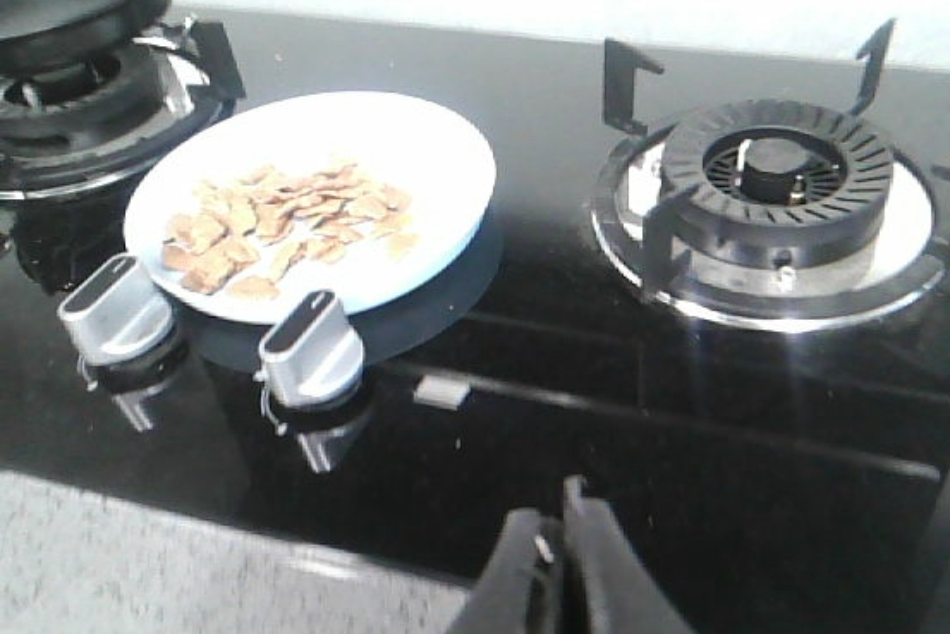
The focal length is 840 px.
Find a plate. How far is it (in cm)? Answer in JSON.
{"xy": [414, 145], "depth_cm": 48.2}
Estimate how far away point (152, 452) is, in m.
0.345
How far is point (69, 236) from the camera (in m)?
0.458
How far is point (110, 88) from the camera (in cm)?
50.4
